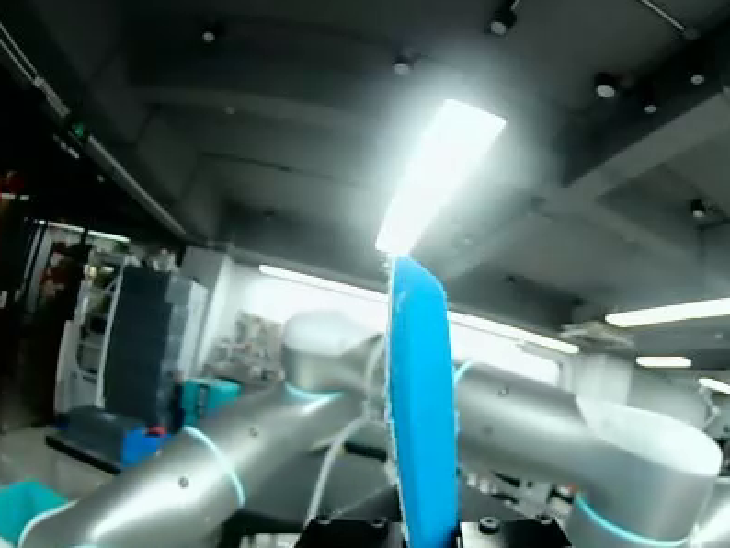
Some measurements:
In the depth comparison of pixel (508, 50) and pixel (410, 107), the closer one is pixel (508, 50).
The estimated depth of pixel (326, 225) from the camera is 6.45 meters.
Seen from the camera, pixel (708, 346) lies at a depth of 4.46 meters.
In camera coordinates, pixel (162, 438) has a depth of 1.32 meters.
